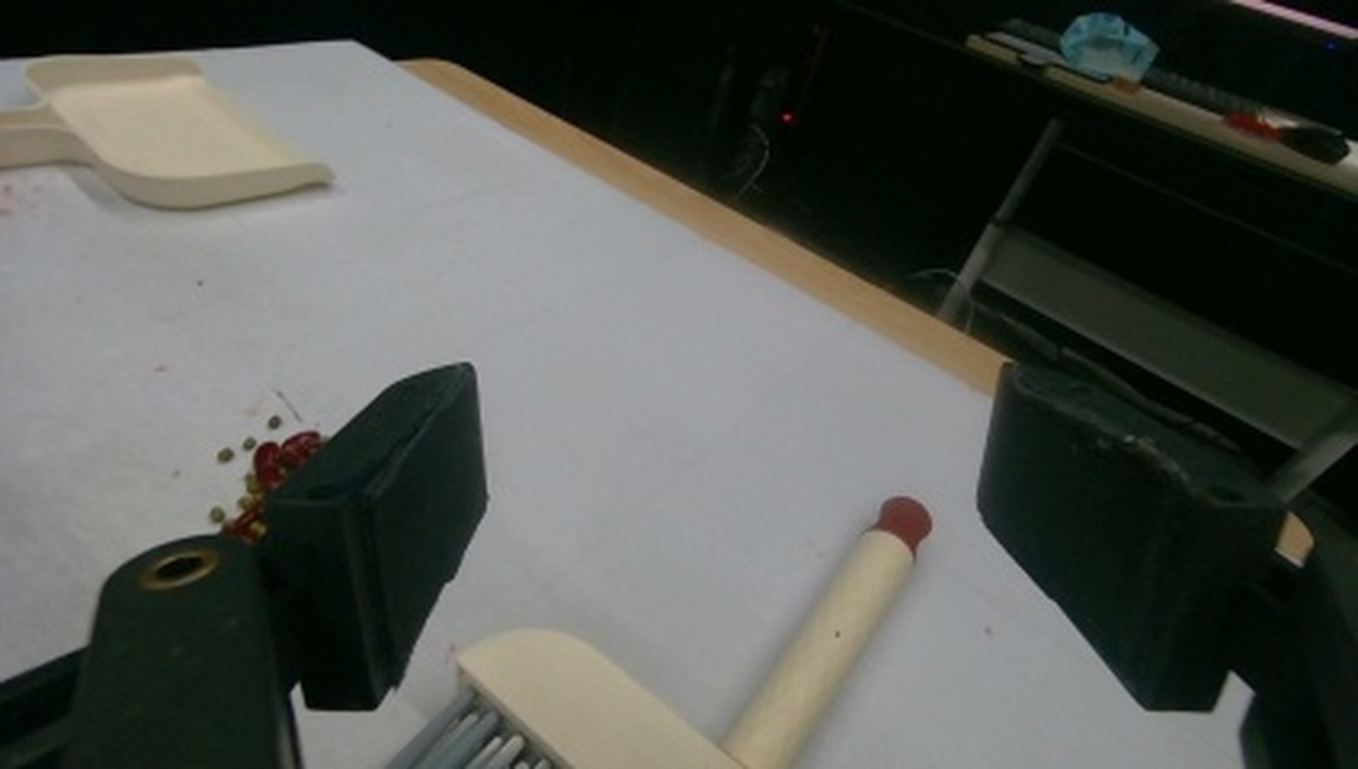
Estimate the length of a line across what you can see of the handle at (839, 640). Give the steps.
Real size ~ 1.9 cm
Edges: (809, 620), (857, 652)
Size in pixels = sqrt((857 - 809)**2 + (652 - 620)**2) = 58 px
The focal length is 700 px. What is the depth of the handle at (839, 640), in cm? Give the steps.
Distance from the camera = focal length * real size / size in pixels = 700 * 1.9 / 58 = 22.9 cm
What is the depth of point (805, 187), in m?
1.938
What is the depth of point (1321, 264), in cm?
126.7
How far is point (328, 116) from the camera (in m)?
0.488
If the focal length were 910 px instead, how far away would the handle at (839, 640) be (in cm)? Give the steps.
Distance from the camera = focal length * real size / size in pixels = 910 * 1.9 / 58 = 29.8 cm
